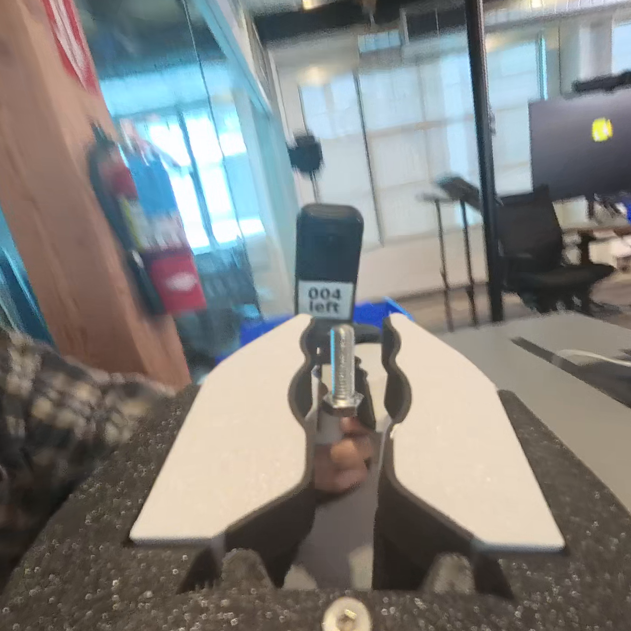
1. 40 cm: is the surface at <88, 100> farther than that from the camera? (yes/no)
yes
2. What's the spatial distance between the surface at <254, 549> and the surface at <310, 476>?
It comes to 1.5 cm.
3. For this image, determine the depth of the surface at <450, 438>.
Approximately 7.7 cm.
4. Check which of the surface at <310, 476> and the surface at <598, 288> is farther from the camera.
The surface at <598, 288>, I'd say.
